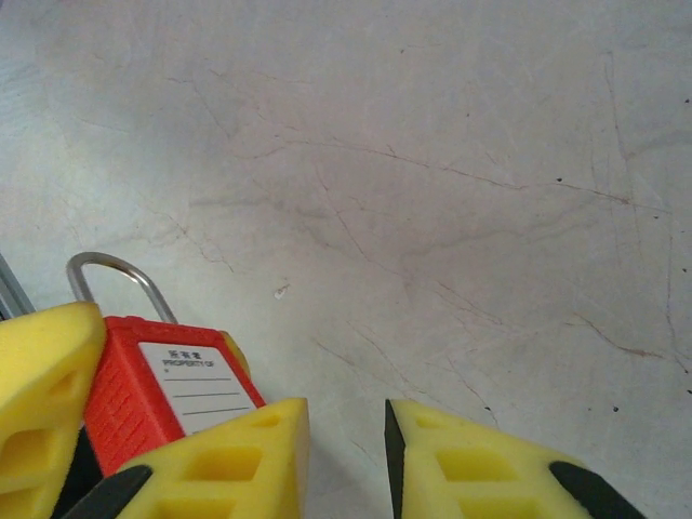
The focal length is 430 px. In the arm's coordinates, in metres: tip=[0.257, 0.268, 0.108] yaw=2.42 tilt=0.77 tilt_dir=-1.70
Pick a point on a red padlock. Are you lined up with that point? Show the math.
Red padlock: at (171, 378)
Spot straight below the gripper: (458, 377)
Error right in the image: about -0.037 m
Error up in the image: about 0.009 m
Image right, in the arm's axes = (cos(yaw), sin(yaw)) = (cos(2.42), sin(2.42)) = (-0.751, 0.661)
Image up, in the arm's axes = (-sin(yaw), cos(yaw)) = (-0.661, -0.751)
Move = error right * image right + error up * image up = -0.037 * (-0.751, 0.661) + 0.009 * (-0.661, -0.751) = (0.022, -0.031) m
New position = tip + move = (0.257, 0.268) + (0.022, -0.031) = (0.279, 0.237) m
Length of the move = sqrt(0.022^2 + (-0.031)^2) = 0.038 m
Lined up (within 0.02 m)? 0.038 >= 0.02, so no
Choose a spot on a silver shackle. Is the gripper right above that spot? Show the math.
Silver shackle: at (147, 281)
Spot straight below the gripper: (458, 377)
Error right in the image: about -0.201 m
Error up in the image: about 0.052 m
Image right, in the arm's axes = (cos(yaw), sin(yaw)) = (cos(2.42), sin(2.42)) = (-0.751, 0.661)
Image up, in the arm's axes = (-sin(yaw), cos(yaw)) = (-0.661, -0.751)
Move = error right * image right + error up * image up = -0.201 * (-0.751, 0.661) + 0.052 * (-0.661, -0.751) = (0.117, -0.172) m
New position = tip + move = (0.257, 0.268) + (0.117, -0.172) = (0.374, 0.096) m
Length of the move = sqrt(0.117^2 + (-0.172)^2) = 0.208 m
Lined up (within 0.02 m)? 0.208 >= 0.02, so no
